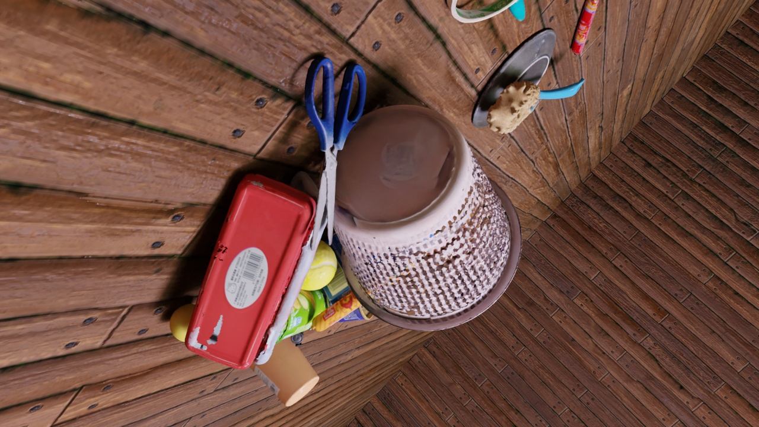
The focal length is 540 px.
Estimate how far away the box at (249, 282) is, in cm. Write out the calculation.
Edges: (285, 184), (218, 362)
Physical size ≈ 19.4 cm
Size in pixels = sqrt((285 - 218)^2 + (362 - 184)^2) = 190 px
Depth = focal length * physical size / size in pixels = 540 * 19.4 / 190 = 55.1 cm
